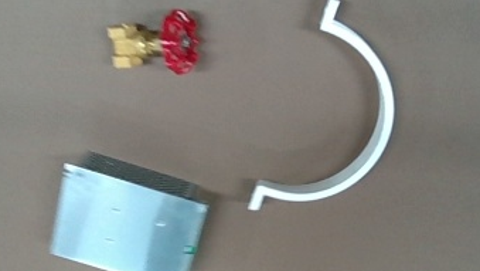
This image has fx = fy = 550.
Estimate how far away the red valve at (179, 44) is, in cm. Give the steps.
Physical span ≈ 5.1 cm
Edge pixels: (179, 10), (179, 74)
Span in pixels = 74 - 10 = 64 px
Distance = focal length * physical span / span in pixels = 550 * 5.1 / 64 = 43.8 cm
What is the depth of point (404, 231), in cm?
53.1
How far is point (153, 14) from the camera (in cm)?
47.2
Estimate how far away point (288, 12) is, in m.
0.463
